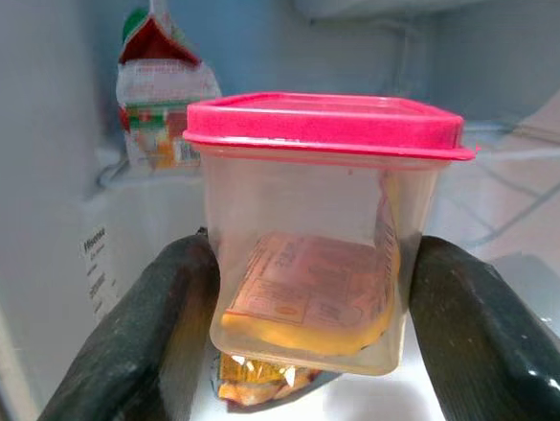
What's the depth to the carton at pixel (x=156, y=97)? 0.242 m
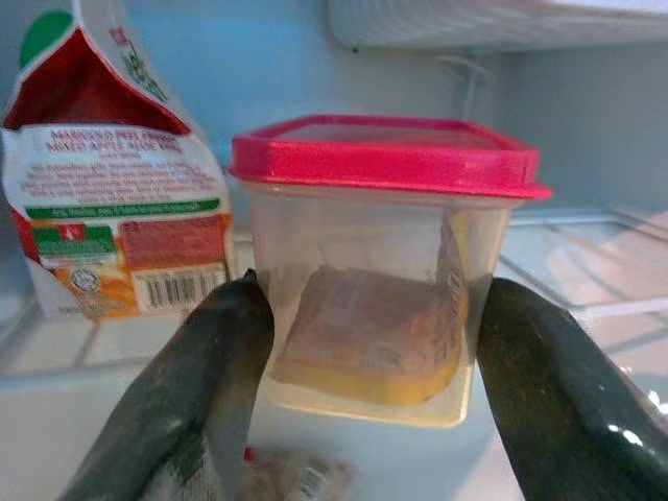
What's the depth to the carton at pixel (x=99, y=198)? 0.133 m
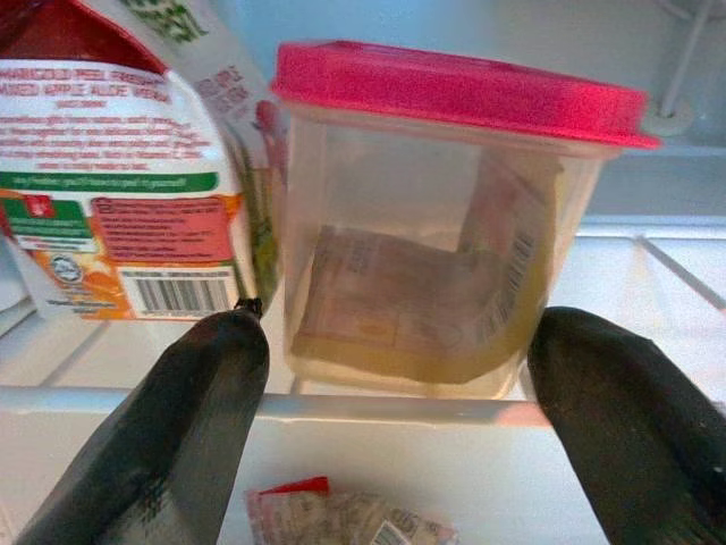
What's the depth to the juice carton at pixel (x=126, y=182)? 0.109 m
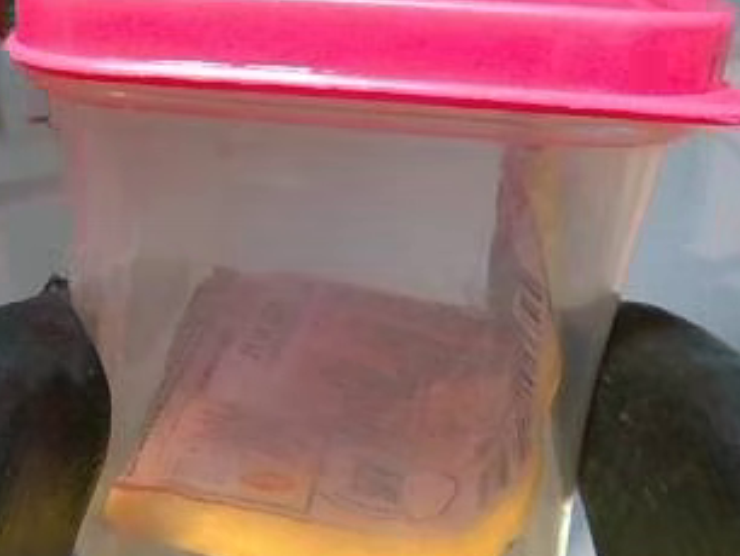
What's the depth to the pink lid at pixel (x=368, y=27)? 0.075 m
